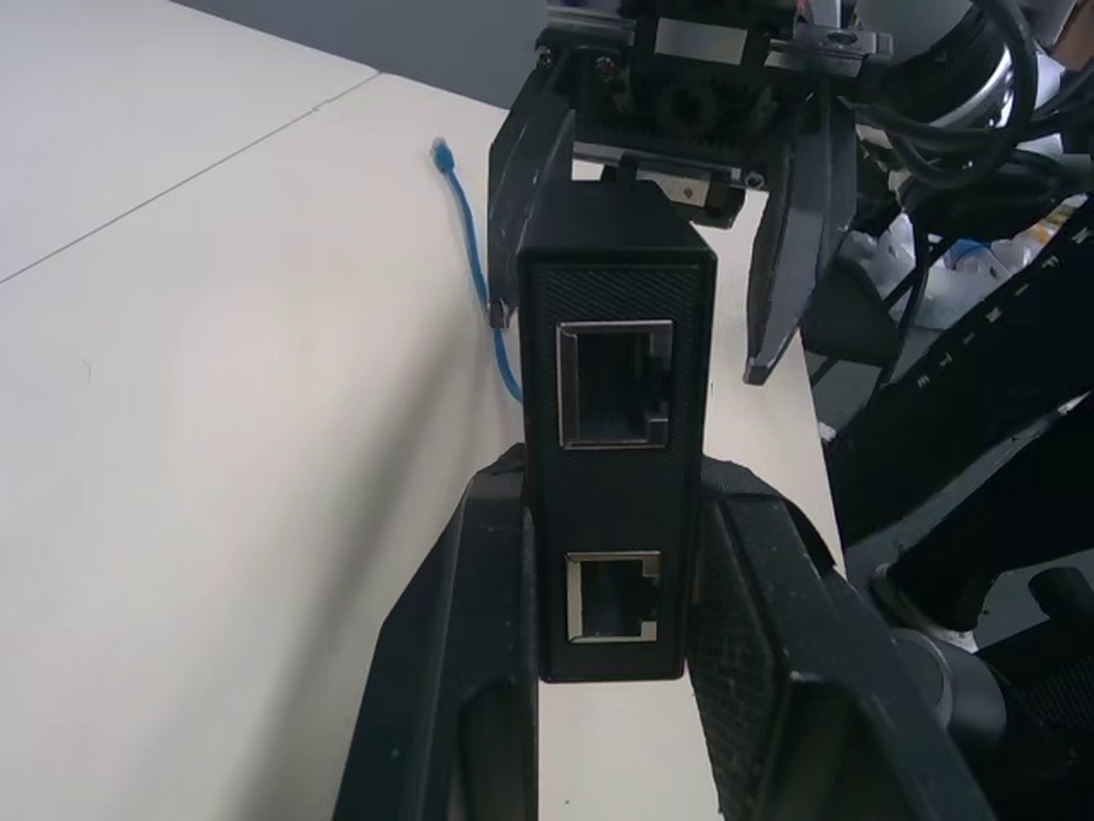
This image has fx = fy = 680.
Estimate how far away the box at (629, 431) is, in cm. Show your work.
Physical size ≈ 2.0 cm
Edge pixels: (525, 431), (703, 431)
Size in pixels = 703 - 525 = 178 px
Depth = focal length × physical size / size in pixels = 680 × 2.0 / 178 = 7.6 cm
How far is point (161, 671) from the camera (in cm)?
18.4
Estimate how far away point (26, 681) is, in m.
0.17
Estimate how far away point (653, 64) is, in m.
0.15
